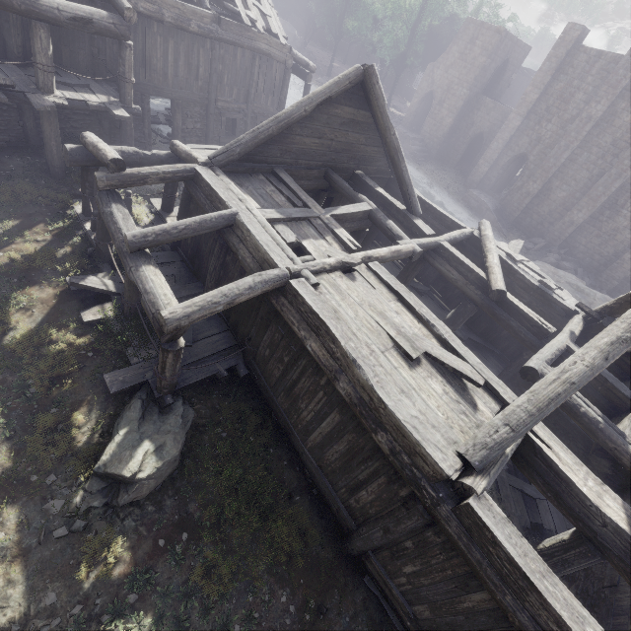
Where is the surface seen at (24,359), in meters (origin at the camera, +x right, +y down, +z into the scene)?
(-6.45, 0.97, 6.99)

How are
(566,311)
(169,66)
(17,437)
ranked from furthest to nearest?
(169,66) > (566,311) > (17,437)

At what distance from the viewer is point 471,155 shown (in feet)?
114

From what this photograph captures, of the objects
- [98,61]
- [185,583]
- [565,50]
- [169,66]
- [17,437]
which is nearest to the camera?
[185,583]

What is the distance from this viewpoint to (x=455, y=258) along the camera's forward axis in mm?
10273

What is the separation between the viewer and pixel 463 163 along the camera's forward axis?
34.8 meters

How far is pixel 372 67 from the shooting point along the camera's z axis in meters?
9.10

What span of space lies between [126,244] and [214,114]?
503 inches

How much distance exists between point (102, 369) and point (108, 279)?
8.81ft

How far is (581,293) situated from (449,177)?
18.0 metres

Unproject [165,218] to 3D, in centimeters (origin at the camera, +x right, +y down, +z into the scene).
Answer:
(-536, -346, 1124)

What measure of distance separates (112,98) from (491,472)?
1524 centimetres

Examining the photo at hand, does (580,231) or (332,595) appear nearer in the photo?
(332,595)

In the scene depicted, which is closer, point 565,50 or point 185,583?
point 185,583

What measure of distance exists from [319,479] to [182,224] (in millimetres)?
6369

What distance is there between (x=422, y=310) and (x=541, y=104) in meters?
29.8

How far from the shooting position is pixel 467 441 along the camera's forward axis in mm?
5051

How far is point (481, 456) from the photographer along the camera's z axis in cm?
479

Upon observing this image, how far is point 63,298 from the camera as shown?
812cm

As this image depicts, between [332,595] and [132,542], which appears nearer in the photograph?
[132,542]

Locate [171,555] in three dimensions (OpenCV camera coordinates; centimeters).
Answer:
(-259, 431, 566)

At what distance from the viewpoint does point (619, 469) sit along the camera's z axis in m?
6.78

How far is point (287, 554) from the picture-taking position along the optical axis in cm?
629
